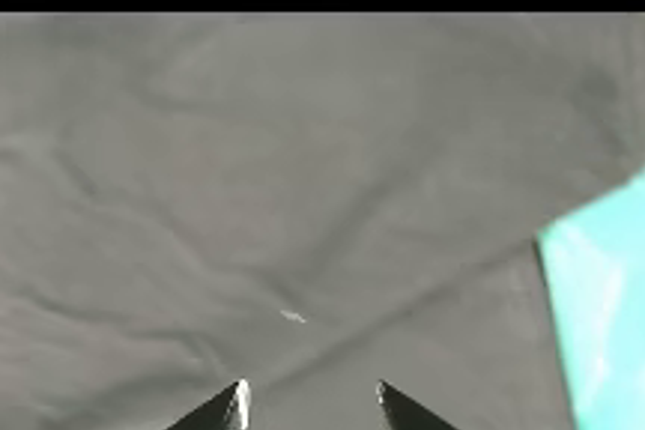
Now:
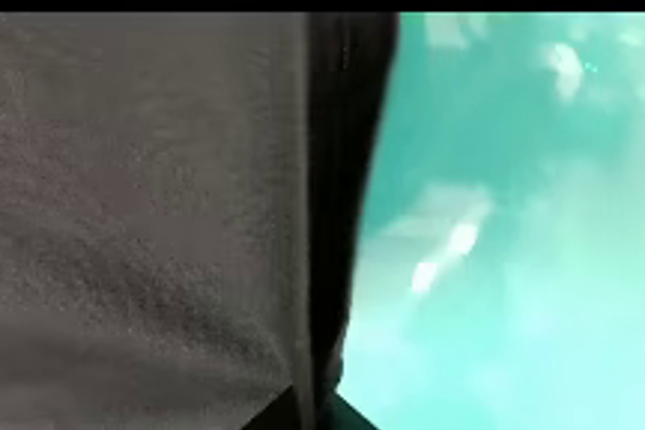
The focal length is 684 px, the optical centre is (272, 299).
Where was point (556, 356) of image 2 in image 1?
out of view
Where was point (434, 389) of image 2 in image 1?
out of view
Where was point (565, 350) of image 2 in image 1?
out of view
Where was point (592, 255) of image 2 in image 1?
out of view
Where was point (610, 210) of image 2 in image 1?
out of view
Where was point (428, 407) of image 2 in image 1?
out of view
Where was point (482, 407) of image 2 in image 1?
out of view
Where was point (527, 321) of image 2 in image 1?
out of view
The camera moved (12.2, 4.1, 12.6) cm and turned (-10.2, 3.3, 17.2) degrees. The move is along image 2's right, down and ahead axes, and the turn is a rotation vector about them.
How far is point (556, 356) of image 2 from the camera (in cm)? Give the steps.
Same point in image 1: out of view, so can't triangulate
Depth ≈ 25.5 cm
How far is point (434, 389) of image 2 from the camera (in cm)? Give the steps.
Same point in image 1: out of view, so can't triangulate
Depth ≈ 27.6 cm
